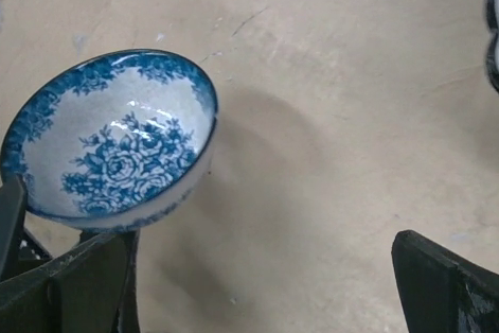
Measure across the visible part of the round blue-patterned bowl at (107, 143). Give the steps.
Actual size ≈ 11.0 cm
Edge pixels: (3, 141), (211, 141)
Apparent size = 211 − 3 = 208 px
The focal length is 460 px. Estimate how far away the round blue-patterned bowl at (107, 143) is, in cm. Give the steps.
Distance = focal length × actual size / apparent size = 460 × 11.0 / 208 = 24.3 cm
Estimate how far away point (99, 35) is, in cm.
38.3
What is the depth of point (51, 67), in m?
0.41
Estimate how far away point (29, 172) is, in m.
0.24
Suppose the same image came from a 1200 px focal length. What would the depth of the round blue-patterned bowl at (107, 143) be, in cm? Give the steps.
Distance = focal length × actual size / apparent size = 1200 × 11.0 / 208 = 63.5 cm
